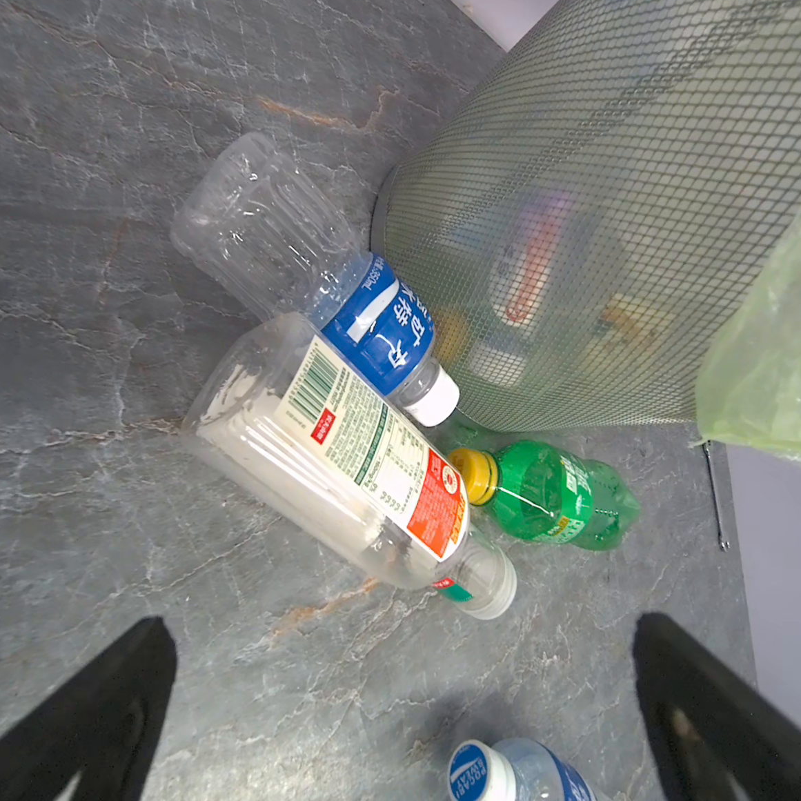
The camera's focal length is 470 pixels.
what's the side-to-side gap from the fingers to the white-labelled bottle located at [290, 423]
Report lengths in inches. Around 1.4 inches left.
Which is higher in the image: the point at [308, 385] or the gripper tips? In the image, the point at [308, 385] appears higher than the gripper tips.
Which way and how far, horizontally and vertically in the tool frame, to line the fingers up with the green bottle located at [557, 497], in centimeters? The gripper should go 10.4 centimeters right and 10.4 centimeters down.
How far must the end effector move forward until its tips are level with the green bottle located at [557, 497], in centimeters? The green bottle located at [557, 497]: 16.6 centimeters.
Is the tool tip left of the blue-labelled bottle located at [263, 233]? Nope.
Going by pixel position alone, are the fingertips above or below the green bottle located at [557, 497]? The fingertips appear below the green bottle located at [557, 497] in the photo.
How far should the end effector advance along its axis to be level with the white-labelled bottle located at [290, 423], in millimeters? 82 millimeters or so.
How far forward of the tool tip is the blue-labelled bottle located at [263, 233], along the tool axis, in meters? Something like 0.136 meters.
